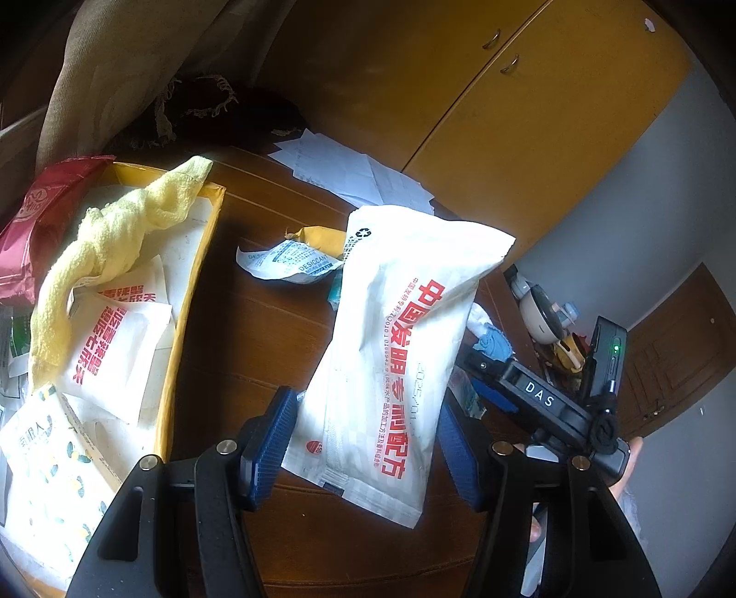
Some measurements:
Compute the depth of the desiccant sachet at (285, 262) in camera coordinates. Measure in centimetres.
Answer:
20.1 centimetres.
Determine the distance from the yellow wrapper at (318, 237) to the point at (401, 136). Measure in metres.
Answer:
0.448 metres.
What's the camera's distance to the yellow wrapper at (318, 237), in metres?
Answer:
0.227 metres.
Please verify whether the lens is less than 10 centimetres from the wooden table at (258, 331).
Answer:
No.
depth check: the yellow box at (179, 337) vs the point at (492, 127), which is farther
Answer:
The point at (492, 127).
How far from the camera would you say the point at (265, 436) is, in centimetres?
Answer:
8.1 centimetres.
